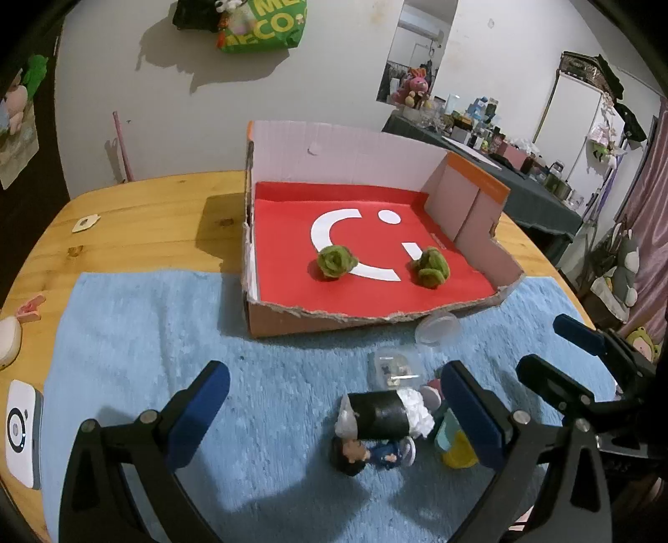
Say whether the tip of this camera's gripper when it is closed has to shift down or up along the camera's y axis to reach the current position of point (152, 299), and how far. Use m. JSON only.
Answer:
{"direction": "up", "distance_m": 0.027}

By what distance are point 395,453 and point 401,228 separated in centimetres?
26.7

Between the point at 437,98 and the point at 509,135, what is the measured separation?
2.013 feet

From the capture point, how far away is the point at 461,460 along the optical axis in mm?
122

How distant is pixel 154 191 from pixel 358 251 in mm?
325

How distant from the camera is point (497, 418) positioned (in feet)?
0.206

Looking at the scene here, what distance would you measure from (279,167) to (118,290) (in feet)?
0.751

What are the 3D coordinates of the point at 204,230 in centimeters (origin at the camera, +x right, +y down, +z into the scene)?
(-14.7, -6.8, 25.8)

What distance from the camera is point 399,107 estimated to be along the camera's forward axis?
1015 millimetres

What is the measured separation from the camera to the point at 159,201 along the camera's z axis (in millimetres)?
286

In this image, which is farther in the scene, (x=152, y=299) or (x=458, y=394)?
(x=152, y=299)

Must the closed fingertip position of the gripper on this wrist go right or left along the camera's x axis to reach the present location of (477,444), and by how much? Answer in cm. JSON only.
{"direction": "right", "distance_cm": 5.0}

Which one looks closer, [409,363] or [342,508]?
[342,508]

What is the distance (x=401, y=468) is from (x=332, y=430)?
0.174ft

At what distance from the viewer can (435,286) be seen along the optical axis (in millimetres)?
248

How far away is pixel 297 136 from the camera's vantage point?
0.860ft

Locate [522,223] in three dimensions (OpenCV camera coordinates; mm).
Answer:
(823, -295, 873)

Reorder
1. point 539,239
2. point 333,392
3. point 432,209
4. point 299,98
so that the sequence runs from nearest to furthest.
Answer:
point 333,392
point 432,209
point 299,98
point 539,239

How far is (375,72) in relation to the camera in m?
0.867

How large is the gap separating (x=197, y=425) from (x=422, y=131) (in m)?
1.124

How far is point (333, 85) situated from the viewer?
89.4 centimetres

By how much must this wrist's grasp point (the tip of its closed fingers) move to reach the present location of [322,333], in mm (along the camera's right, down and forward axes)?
(-9, -2, 62)

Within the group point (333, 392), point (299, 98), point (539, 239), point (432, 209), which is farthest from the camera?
point (539, 239)

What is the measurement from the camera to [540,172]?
3.263 ft

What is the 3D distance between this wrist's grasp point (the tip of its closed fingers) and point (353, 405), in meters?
0.041

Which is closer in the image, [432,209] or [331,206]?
[331,206]

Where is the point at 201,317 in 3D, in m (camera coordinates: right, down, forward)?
(-0.103, 0.021, 0.179)
